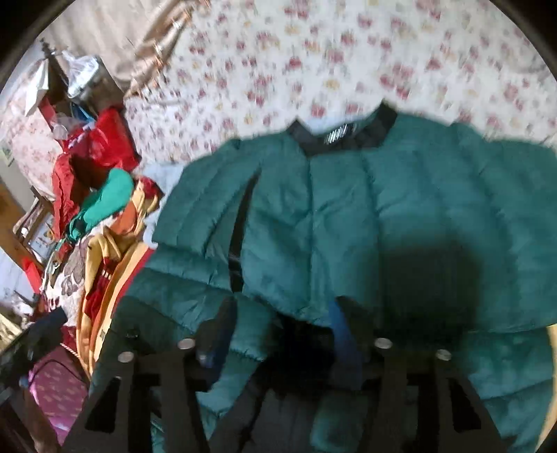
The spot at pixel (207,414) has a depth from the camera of 115 millimetres.
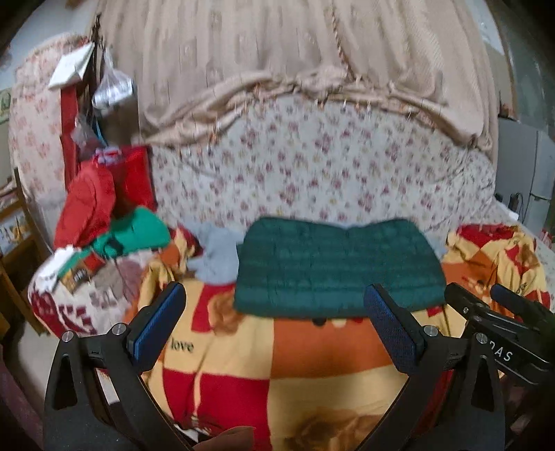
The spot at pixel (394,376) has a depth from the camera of 248 millimetres.
